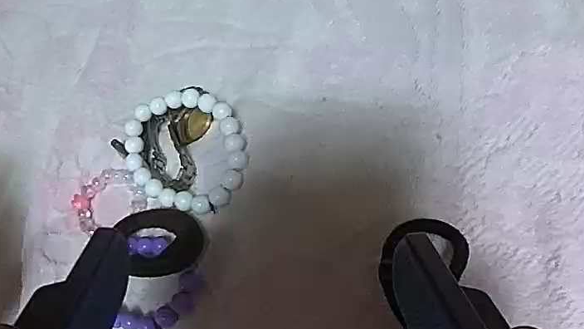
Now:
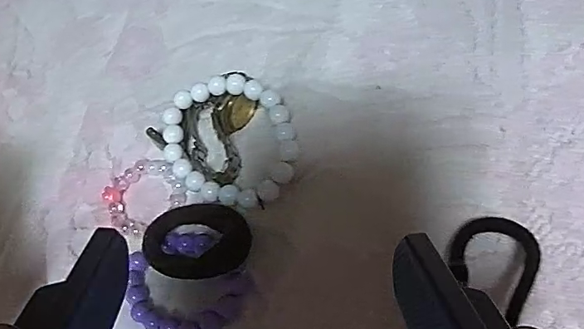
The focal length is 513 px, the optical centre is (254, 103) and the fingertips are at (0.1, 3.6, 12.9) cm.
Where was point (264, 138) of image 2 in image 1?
[216, 148]
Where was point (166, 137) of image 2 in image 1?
[128, 148]
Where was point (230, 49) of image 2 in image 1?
[191, 65]
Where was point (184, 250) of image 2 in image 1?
[144, 251]
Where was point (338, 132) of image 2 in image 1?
[286, 142]
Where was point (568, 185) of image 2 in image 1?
[502, 189]
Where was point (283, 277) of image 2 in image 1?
[229, 276]
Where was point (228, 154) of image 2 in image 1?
[183, 163]
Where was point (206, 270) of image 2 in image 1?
[162, 269]
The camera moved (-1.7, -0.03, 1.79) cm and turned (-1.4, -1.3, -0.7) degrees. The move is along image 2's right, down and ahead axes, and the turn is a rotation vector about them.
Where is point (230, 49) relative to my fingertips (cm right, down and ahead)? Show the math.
In image 1: (191, 65)
Lens distortion: small
With the camera's turn undone = (191, 65) rotated by (1.4, 1.3, 0.7) degrees = (203, 52)
Disparity in x = 203 − 230 = -27 px
Pixels from centre = 203 − 254 = -51 px
Depth = (focal length × move right − pixels from centre × move ahead) / disparity = (513 × (-1.7) − (-51) × 1.79) / (-27) = (-872.1 − (-91.29)) / (-27) = -780.81 / (-27) = 28.9 cm
Right of the camera = (x − centre x) × depth / focal length = (230 − 254) × 28.9 / 513 = -1.4 cm
Down from the camera = (y − centre y) × depth / focal length = (49 − 103) × 28.9 / 513 = -3.0 cm
From the fingertips = (right, down, depth) − fingertips = (-1.4, -3.0, 28.9) − (0.1, 3.6, 12.9) = (-1.5, -6.6, 16.0) cm
If I closed now, would that point be between the fingertips? no
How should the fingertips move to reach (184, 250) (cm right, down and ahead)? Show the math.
In image 1: (144, 251)
Lens distortion: too large to triangulate
Depth by eye ≈ 20.9 cm
Right of the camera ≈ -2.9 cm
Down from the camera ≈ 6.2 cm
From the fingertips = (right, down, depth) − fingertips = (-2.9, 6.2, 20.9) − (0.1, 3.6, 12.9) = (-3.0, 2.6, 8.0) cm
If I closed now, would that point be between the fingertips? no
